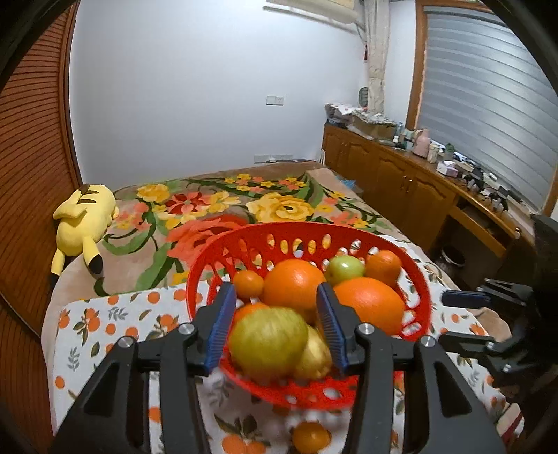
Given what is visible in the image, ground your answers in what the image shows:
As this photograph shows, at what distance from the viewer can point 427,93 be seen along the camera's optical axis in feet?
4.062

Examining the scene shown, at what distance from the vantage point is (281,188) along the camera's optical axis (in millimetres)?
1178

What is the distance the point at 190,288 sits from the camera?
170mm

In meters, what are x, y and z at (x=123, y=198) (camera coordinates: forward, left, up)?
(0.913, 0.813, 0.178)

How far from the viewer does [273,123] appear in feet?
6.174

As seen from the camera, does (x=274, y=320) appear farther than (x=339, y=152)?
No

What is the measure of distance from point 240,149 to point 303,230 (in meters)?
1.857

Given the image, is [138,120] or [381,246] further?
[138,120]

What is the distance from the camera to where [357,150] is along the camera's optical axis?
1.713 m

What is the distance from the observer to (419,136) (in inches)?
51.67

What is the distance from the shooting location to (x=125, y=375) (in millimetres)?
46

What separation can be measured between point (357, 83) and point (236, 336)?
259.6cm

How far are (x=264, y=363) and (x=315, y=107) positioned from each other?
7.468ft

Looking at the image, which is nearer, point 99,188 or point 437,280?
point 437,280

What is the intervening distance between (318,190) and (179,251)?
81.3cm

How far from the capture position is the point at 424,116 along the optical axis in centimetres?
136.3

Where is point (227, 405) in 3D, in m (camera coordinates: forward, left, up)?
(0.166, 0.052, -0.182)

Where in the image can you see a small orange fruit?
(310,437)
